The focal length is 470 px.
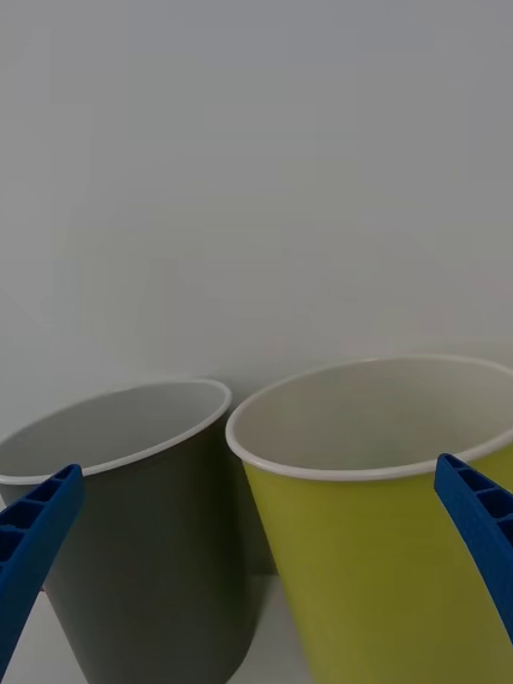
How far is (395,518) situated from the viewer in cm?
24.6

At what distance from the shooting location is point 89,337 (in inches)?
19.97

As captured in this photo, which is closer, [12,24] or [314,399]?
[314,399]

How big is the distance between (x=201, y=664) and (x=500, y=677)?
22.0 centimetres

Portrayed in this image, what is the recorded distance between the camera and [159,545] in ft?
1.11

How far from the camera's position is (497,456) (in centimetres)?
23.7

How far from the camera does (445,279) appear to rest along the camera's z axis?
0.38m

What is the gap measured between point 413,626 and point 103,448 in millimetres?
318

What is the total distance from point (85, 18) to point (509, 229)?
408 mm

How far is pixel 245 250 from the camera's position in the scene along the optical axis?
0.42 metres

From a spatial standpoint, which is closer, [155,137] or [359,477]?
[359,477]

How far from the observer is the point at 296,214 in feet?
1.31

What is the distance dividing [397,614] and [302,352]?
0.22m

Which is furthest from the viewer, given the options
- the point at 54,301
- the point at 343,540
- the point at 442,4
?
the point at 54,301

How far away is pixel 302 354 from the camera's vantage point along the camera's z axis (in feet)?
1.42

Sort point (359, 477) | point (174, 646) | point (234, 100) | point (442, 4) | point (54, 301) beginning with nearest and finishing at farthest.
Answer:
point (359, 477), point (442, 4), point (174, 646), point (234, 100), point (54, 301)

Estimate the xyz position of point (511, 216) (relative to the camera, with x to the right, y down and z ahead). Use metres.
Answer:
(0.192, -0.094, 0.350)

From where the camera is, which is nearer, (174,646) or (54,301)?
(174,646)

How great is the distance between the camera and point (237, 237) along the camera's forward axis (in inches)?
16.71

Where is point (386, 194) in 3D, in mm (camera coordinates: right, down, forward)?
(103, -118, 372)

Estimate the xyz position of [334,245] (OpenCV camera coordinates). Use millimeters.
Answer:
(66, -81, 396)

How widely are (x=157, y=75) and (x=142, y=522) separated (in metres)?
0.37

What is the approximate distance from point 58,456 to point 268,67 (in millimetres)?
390
